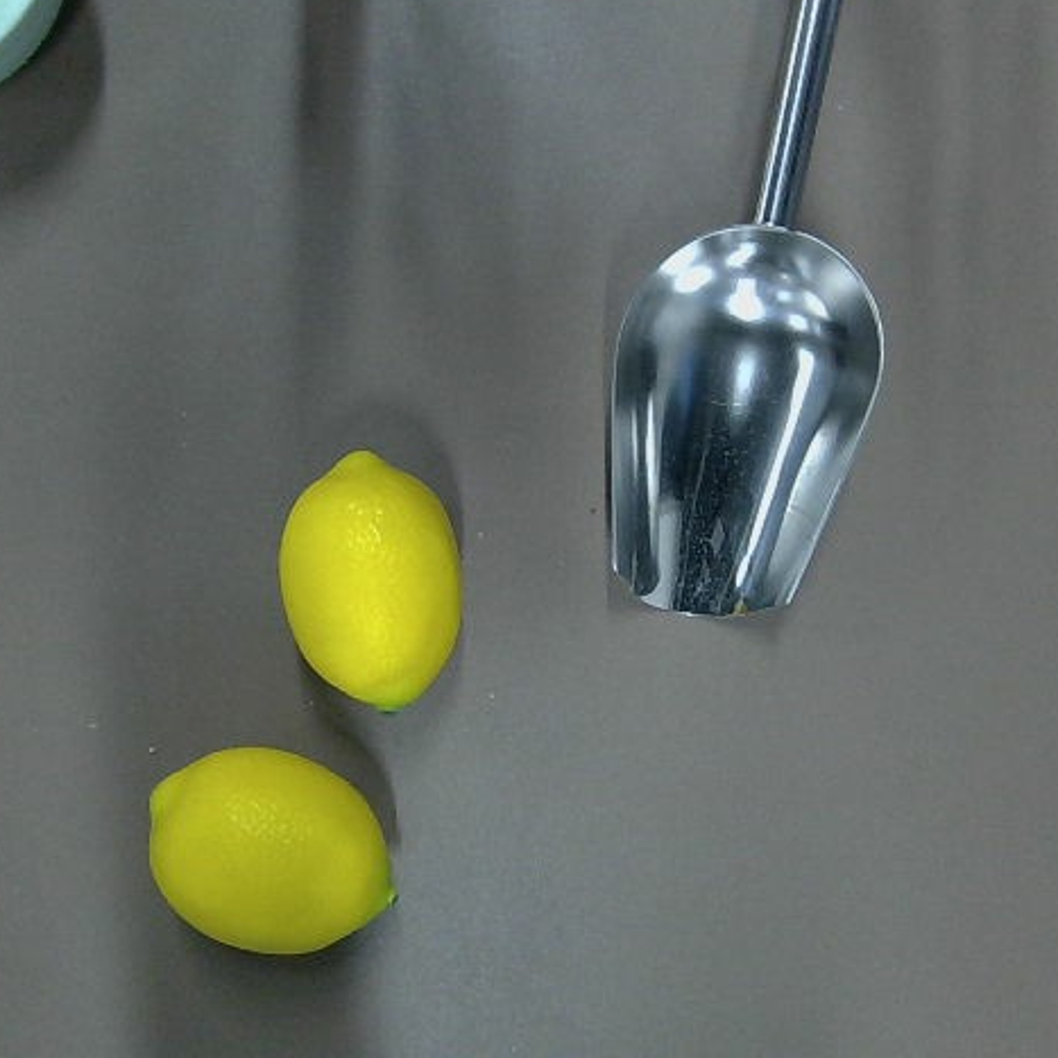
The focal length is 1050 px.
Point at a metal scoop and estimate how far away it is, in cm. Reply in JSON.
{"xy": [751, 343], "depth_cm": 38.2}
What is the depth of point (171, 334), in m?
0.413
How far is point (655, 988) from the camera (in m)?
0.415
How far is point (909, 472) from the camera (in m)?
0.421
